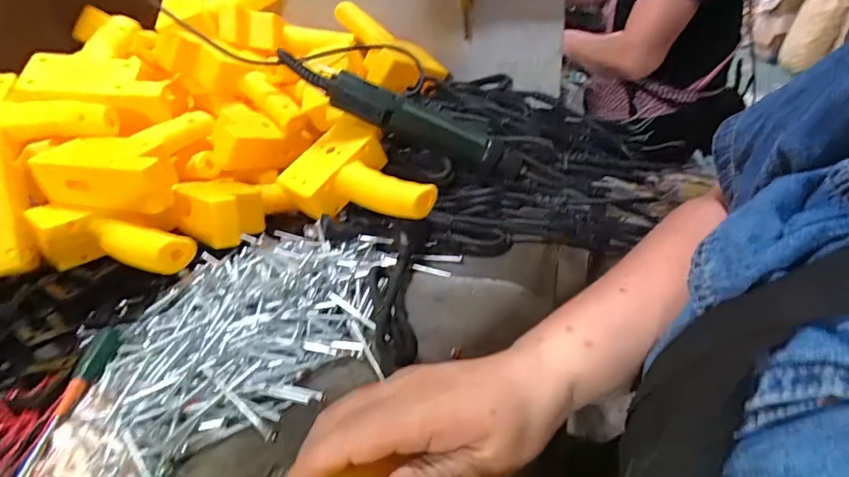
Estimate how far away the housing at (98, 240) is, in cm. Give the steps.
Opposite edges: (27, 221), (197, 249)
Actual span across the view ≈ 14.8 cm
Span in pixels = √((197 - 27)² + (249 - 221)²) = 172 px
Focal length ≈ 470 px
Depth = focal length × actual span / span in pixels = 470 × 14.8 / 172 = 40.4 cm
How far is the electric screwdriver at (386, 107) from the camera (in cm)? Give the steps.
Opposite edges: (278, 56), (520, 174)
Actual span across the view ≈ 28.4 cm
Span in pixels = √((520 - 278)² + (174 - 56)²) = 269 px
Depth = focal length × actual span / span in pixels = 470 × 28.4 / 269 = 49.6 cm
